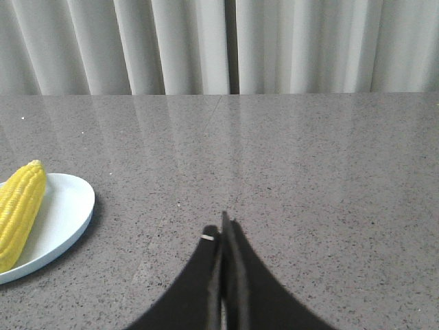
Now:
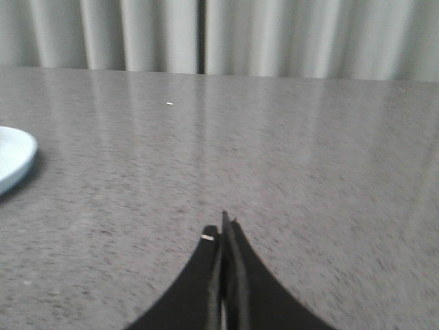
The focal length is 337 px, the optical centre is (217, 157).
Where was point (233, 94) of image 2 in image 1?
[265, 118]
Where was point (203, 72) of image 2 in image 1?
[236, 92]
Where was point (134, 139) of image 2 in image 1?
[178, 179]
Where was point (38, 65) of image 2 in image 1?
[85, 93]
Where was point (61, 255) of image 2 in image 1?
[128, 307]
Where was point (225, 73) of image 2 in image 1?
[256, 92]
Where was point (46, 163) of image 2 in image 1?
[105, 209]
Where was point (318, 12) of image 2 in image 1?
[348, 28]
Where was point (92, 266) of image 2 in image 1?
hidden
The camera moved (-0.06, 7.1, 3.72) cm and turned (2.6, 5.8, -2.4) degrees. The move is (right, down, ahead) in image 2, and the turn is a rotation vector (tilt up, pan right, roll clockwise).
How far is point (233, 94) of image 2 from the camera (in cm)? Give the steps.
Match in image 1: (265, 118)
Lens distortion: small
Corrected for the turn = (265, 118) rotated by (-2.6, -5.8, 2.4) degrees = (232, 135)
Parallax in y = 135 - 94 = 41 px
Pixels from centre = 135 - 157 = -22 px
Depth = (focal length · move down - pixels from centre · move ahead) / parallax = (337 · 7.1 - (-22) · 3.72) / 41 = (2392.7 - (-81.84)) / 41 = 2474.54 / 41 = 60.4 cm
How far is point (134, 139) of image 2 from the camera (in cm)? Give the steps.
Match in image 1: (178, 179)
Lens distortion: small
Corrected for the turn = (178, 179) rotated by (-2.6, -5.8, 2.4) degrees = (141, 193)
Parallax in y = 193 - 139 = 54 px
Pixels from centre = 193 - 157 = 36 px
Depth = (focal length · move down - pixels from centre · move ahead) / parallax = (337 · 7.1 - 36 · 3.72) / 54 = (2392.7 - 133.92) / 54 = 2258.78 / 54 = 41.8 cm
